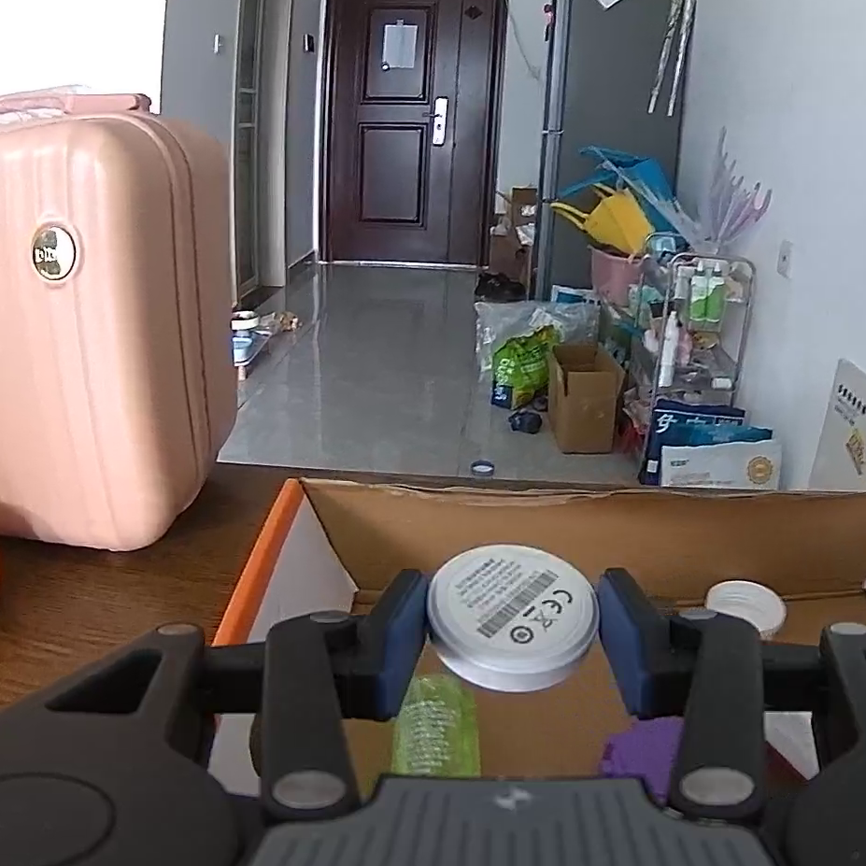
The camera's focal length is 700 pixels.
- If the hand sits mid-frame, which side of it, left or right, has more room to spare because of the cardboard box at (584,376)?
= left
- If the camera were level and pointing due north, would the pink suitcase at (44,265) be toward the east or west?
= west
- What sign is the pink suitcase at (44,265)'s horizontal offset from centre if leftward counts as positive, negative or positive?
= positive
